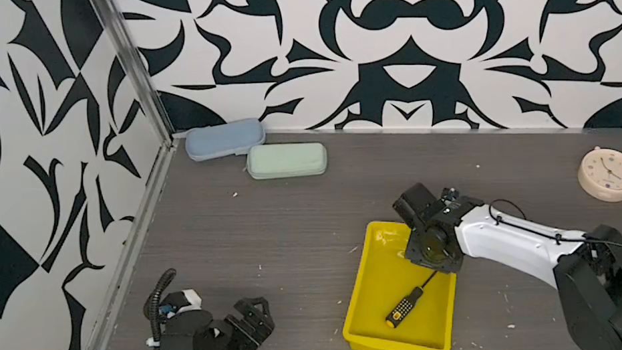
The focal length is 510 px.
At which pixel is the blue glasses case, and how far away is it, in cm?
(214, 140), 119.0 cm
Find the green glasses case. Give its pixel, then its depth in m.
(273, 160), 1.143 m
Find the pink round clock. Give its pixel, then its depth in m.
(606, 175), 1.121 m
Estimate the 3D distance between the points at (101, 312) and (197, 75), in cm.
54.0
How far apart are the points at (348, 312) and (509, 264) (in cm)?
32.9
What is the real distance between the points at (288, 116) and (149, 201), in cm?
37.9
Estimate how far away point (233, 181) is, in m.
1.162
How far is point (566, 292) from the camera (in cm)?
54.9
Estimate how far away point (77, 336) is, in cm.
93.4
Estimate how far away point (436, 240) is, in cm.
72.7
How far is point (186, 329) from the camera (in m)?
0.614
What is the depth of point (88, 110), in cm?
96.4
